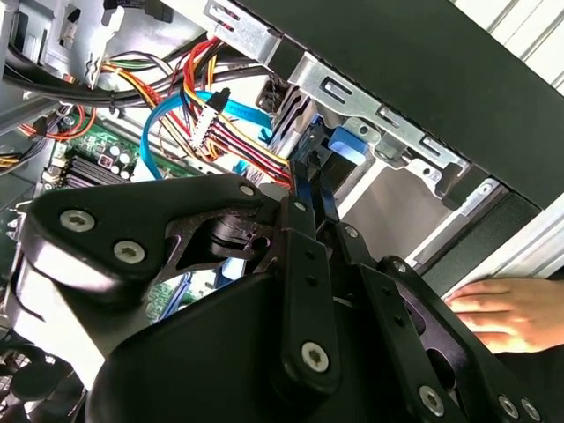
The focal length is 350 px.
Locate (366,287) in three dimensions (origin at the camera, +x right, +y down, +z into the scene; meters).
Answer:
(0.023, 0.021, 0.094)

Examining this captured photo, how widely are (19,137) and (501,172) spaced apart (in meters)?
0.36

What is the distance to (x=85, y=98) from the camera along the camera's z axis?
22.7 centimetres

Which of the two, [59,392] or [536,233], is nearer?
[59,392]

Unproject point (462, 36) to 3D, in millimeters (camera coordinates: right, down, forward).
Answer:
(60, -57, 114)

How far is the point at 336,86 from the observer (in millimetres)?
127

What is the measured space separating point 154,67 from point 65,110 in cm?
7.6

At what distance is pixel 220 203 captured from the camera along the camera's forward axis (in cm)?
10.0

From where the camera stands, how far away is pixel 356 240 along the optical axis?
124 millimetres

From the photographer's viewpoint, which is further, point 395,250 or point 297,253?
point 395,250

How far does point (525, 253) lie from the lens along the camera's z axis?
0.38m

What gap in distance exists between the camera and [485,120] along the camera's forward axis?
0.421 ft

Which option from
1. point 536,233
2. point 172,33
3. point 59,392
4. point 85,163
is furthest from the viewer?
point 536,233

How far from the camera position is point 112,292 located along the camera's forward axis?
0.07 metres

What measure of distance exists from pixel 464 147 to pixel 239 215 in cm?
9.2

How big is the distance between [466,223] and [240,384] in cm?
13.3

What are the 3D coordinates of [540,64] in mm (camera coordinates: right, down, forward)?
(211, -118, 280)

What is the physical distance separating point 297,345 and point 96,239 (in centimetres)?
4.4

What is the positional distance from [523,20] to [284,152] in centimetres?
24.0

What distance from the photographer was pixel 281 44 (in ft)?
0.39

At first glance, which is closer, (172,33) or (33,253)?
(33,253)

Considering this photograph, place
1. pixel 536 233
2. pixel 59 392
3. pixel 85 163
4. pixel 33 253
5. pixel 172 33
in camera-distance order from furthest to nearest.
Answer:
1. pixel 536 233
2. pixel 59 392
3. pixel 85 163
4. pixel 172 33
5. pixel 33 253

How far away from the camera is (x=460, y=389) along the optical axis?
87 mm
